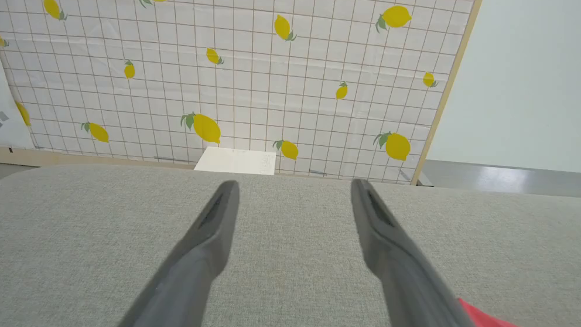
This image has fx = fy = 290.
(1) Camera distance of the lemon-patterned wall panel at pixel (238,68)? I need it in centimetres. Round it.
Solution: 79 cm
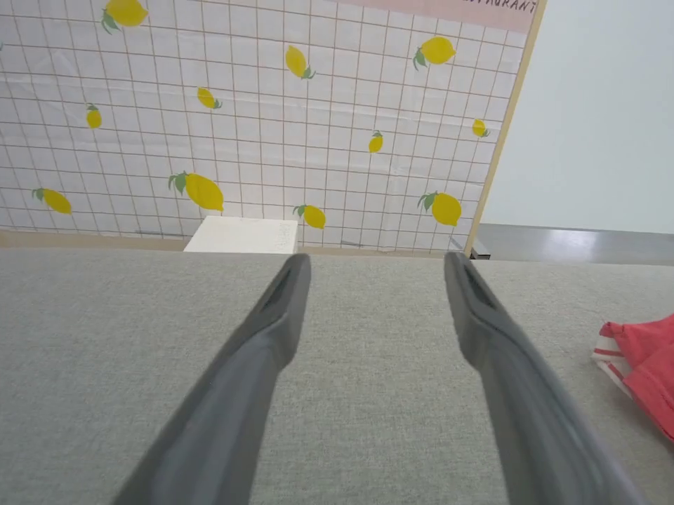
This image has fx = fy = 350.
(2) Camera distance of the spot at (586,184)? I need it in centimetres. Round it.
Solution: 103 cm
